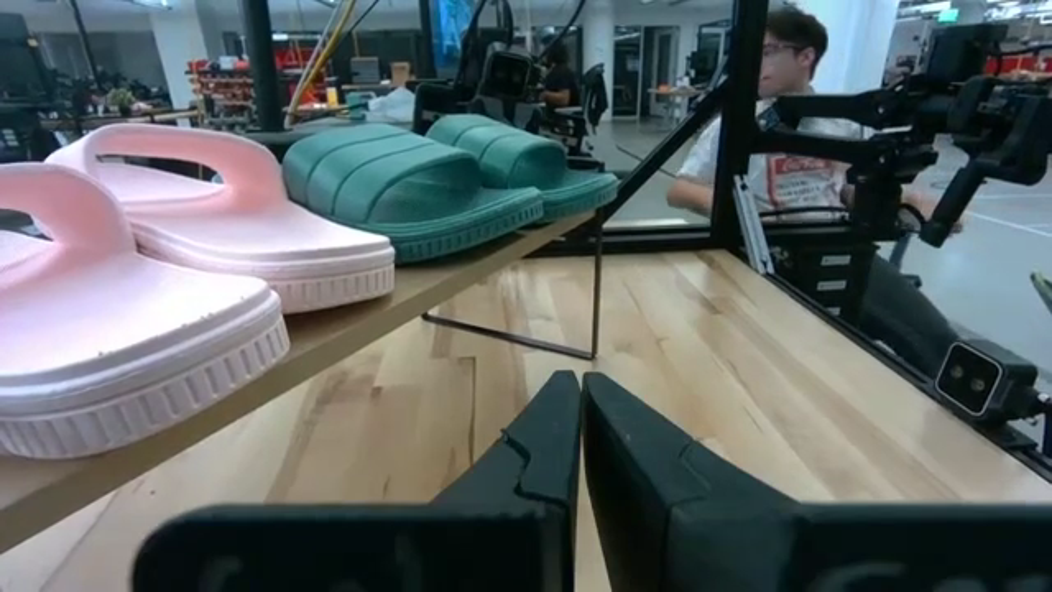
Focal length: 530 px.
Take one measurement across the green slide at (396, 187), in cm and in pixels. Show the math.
Physical size ≈ 14.5 cm
Edge pixels: (305, 140), (492, 238)
Size in the image = sqrt((492 - 305)^2 + (238 - 140)^2) = 211 px
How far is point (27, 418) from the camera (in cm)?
15.5
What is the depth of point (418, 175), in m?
0.33
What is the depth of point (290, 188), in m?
0.36
